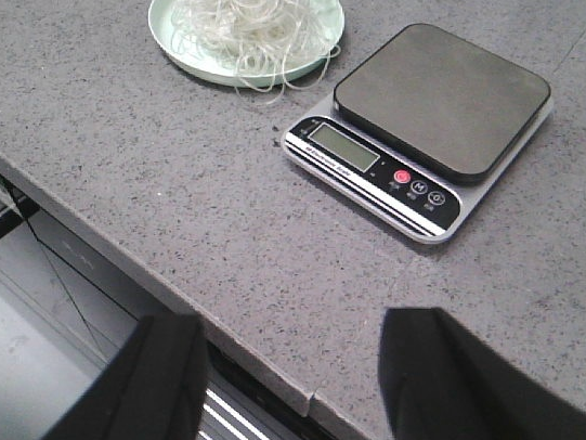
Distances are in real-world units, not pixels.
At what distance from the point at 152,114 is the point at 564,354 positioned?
0.35m

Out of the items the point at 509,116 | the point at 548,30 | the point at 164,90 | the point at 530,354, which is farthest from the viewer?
the point at 548,30

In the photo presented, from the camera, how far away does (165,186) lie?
402 millimetres

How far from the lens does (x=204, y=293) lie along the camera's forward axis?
0.35 m

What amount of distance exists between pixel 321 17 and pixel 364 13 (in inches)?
2.20

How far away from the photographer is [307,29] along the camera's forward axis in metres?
0.47

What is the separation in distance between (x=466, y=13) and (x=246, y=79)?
26.5cm

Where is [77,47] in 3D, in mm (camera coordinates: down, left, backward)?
(-161, 200, -490)

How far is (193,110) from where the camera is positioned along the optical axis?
1.484ft

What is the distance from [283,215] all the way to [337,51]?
20.0cm

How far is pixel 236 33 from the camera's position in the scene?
1.483 feet

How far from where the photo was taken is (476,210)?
1.340ft

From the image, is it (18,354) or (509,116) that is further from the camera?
(18,354)

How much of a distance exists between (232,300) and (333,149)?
14.0 cm

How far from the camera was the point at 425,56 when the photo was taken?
0.46 meters

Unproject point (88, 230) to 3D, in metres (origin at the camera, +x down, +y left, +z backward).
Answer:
(0.007, 0.148, -0.384)

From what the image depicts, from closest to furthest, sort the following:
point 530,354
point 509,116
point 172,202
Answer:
1. point 530,354
2. point 172,202
3. point 509,116

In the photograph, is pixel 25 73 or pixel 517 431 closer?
pixel 517 431

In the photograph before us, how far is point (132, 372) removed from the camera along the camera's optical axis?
89 mm

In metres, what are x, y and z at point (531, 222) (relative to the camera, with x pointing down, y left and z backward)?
(0.002, -0.178, -0.406)

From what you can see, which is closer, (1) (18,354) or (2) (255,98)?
(2) (255,98)

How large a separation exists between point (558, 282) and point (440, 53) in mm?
211

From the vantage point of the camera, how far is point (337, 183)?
0.39 m
